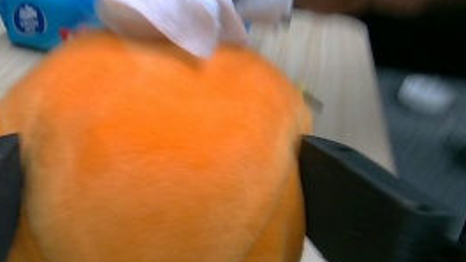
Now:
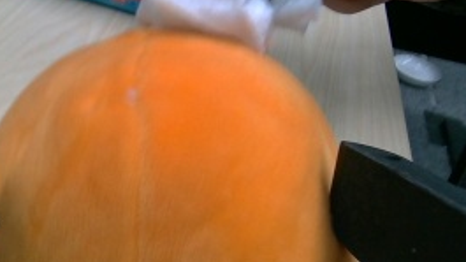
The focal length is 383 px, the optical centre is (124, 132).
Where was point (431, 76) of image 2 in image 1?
[443, 98]
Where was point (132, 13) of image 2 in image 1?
hidden
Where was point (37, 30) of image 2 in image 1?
hidden
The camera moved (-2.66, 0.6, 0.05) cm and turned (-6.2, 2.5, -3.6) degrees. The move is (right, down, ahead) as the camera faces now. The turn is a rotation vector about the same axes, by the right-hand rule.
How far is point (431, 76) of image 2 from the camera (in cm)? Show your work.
In image 1: (443, 98)
Lens distortion: small
Corrected for the turn = (443, 98) rotated by (6.2, -2.5, 3.6) degrees = (422, 77)
Disparity in x = 422 − 431 = -9 px, too small to triangulate
Depth ≈ 133.2 cm
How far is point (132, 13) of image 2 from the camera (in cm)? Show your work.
In image 1: hidden, so can't triangulate
Depth ≈ 31.4 cm
